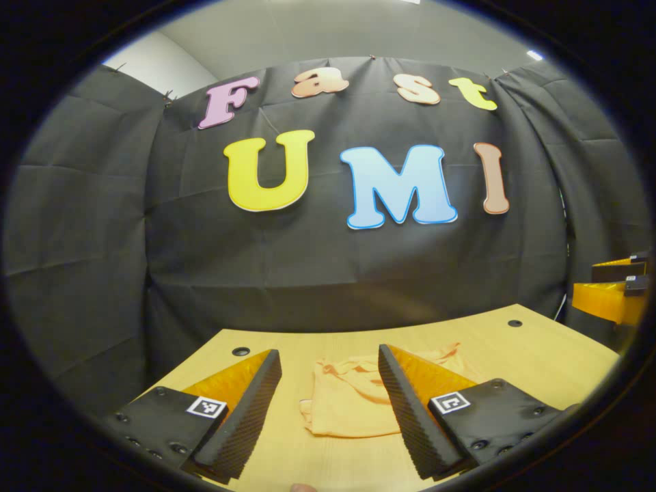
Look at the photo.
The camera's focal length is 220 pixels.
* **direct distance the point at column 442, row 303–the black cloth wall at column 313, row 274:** 47 centimeters
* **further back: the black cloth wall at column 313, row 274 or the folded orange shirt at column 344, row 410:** The black cloth wall
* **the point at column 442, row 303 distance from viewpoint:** 68 centimeters
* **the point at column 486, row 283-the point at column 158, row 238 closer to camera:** The point at column 486, row 283
